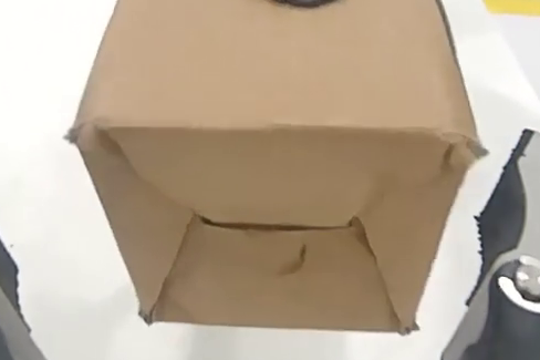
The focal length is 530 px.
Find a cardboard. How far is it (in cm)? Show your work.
Location: (276, 158)
Edges: (77, 118), (475, 133)
Size in pixels = sqrt((475 - 77)^2 + (133 - 118)^2) = 398 px
Real size ≈ 7.3 cm
Depth = focal length * real size / size in pixels = 530 * 7.3 / 398 = 9.7 cm
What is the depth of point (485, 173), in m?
0.365
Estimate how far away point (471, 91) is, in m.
0.428
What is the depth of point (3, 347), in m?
0.073
